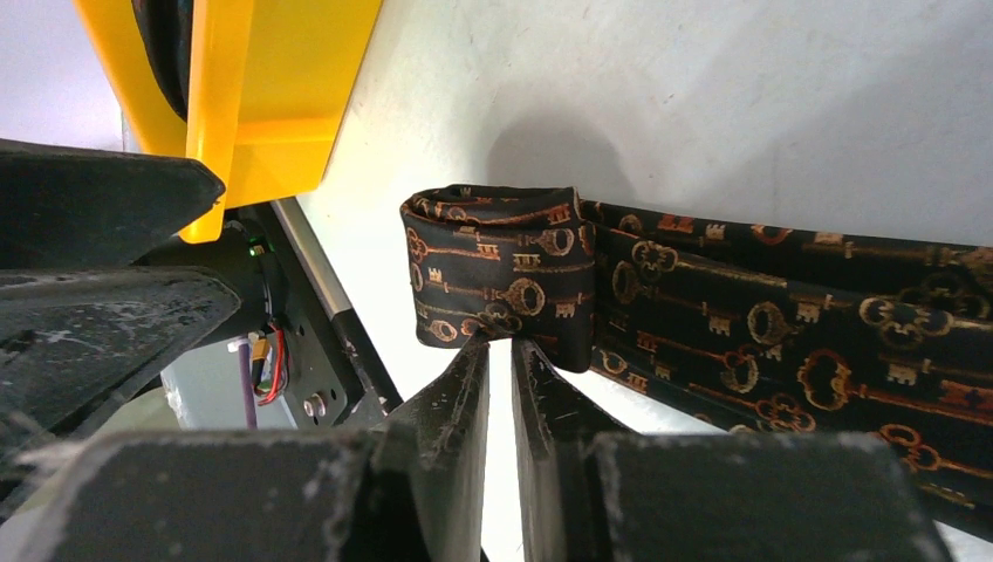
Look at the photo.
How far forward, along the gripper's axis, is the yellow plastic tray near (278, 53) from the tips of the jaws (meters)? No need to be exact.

Around 0.08 m to go.

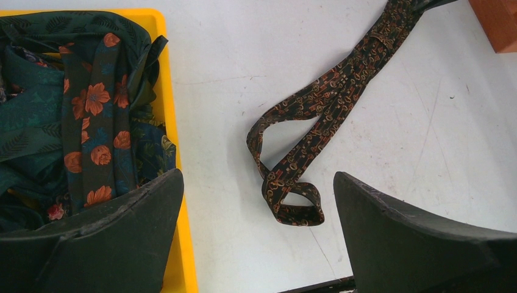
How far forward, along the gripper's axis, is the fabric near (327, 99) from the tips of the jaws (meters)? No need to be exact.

Around 0.25 m to go.

